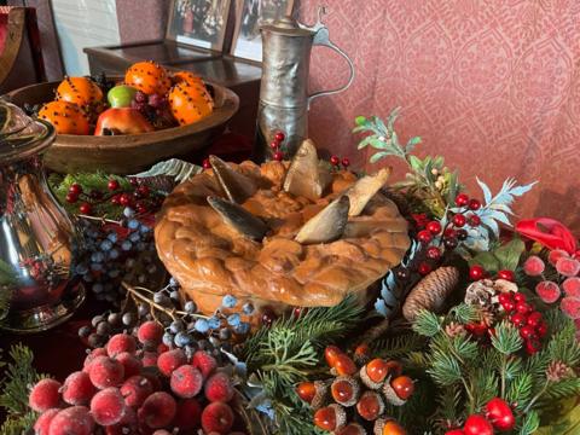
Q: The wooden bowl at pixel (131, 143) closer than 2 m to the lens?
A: yep
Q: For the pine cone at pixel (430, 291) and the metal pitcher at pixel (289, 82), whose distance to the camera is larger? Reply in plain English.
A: Of the pine cone at pixel (430, 291) and the metal pitcher at pixel (289, 82), the more distant from the viewpoint is the metal pitcher.
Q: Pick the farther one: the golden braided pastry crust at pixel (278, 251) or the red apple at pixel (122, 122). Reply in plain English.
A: For the golden braided pastry crust at pixel (278, 251) versus the red apple at pixel (122, 122), the deeper object is the red apple.
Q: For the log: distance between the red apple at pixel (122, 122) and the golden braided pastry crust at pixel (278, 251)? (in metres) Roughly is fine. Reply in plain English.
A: A string stretched from the red apple at pixel (122, 122) to the golden braided pastry crust at pixel (278, 251) would measure 0.37 m.
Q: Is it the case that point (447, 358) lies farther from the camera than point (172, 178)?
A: nope
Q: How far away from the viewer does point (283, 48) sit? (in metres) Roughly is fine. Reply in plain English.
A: Relative to the camera, point (283, 48) sits at a depth of 1.07 m.
